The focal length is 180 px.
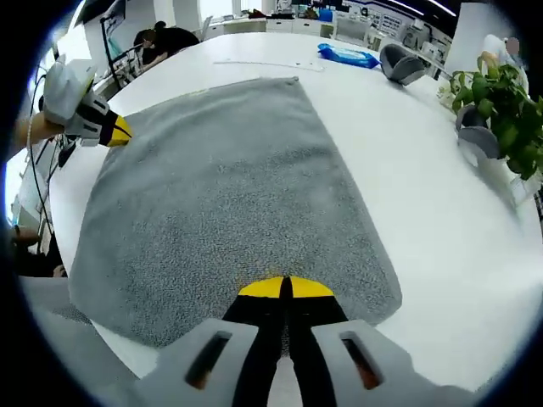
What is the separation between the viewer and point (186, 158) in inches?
6.56

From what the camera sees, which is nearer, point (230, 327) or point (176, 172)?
point (230, 327)

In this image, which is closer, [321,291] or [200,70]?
[321,291]

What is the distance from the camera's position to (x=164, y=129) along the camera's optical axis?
18.6 cm

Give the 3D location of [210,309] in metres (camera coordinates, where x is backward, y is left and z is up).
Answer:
(-0.102, 0.049, -0.078)

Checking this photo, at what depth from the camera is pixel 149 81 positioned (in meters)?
0.360

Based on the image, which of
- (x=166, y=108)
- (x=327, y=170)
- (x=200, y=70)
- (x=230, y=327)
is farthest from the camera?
(x=200, y=70)

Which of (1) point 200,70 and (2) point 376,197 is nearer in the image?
(2) point 376,197

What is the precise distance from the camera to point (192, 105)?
0.234m

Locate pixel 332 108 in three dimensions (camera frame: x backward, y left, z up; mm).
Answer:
(-231, -75, 130)

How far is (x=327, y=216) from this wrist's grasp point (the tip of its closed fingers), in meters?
0.050

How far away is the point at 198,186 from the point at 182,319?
113mm

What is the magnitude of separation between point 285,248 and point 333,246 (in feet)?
0.120

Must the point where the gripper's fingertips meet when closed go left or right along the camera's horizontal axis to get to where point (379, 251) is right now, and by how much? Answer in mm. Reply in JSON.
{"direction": "right", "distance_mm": 70}

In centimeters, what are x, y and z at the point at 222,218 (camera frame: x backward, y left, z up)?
(-13.6, 4.6, -1.6)

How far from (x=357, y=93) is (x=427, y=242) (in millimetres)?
271

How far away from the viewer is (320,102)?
0.786 feet

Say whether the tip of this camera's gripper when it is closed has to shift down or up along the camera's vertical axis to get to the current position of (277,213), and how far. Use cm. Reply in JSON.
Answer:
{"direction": "up", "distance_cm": 4.4}

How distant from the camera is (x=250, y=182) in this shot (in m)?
0.154

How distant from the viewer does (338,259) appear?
0.402 feet

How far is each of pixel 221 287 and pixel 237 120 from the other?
0.186 metres

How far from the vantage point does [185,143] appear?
0.587ft

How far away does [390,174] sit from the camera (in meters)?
0.173

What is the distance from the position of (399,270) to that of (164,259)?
0.196 m

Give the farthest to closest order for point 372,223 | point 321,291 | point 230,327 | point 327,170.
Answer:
point 327,170 > point 372,223 > point 321,291 > point 230,327

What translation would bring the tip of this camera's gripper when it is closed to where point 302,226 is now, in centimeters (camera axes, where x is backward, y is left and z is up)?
(-0.7, -0.5, 3.4)

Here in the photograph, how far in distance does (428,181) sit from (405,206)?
2.67 inches
